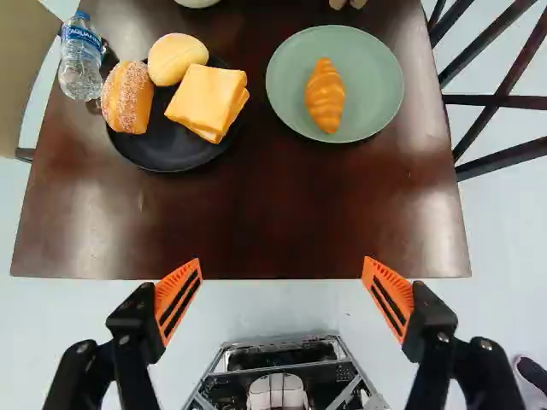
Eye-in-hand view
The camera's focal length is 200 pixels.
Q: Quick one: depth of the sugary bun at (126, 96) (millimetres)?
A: 330 mm
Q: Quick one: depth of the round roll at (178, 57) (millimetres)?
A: 346 mm
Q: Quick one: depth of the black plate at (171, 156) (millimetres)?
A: 366 mm
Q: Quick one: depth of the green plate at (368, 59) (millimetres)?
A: 394 mm
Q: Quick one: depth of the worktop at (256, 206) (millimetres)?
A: 353 mm
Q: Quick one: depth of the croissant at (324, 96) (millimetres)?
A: 343 mm
